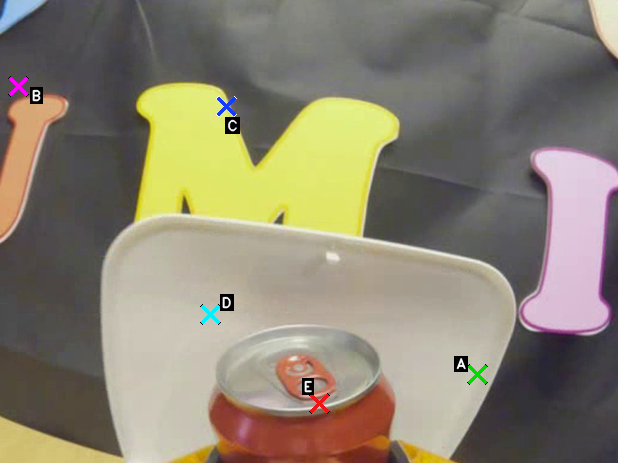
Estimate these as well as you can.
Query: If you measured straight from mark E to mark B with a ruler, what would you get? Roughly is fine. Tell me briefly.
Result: The straight-line distance between mark E and mark B is 708 mm.
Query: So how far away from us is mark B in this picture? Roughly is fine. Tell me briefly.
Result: The camera sees mark B at a depth of 471 mm.
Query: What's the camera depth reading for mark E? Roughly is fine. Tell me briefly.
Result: Mark E lies at roughly 96 mm from the camera.
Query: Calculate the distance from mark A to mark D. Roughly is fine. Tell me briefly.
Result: Measured in 3D, the distance from mark A to mark D is 135 mm.
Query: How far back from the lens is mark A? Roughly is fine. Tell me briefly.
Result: The depth of mark A is 170 mm.
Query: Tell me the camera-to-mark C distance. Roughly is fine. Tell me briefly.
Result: The z-distance from the camera to mark C is 473 mm.
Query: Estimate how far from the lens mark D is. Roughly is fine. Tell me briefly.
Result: From the lens, mark D is about 158 mm away.
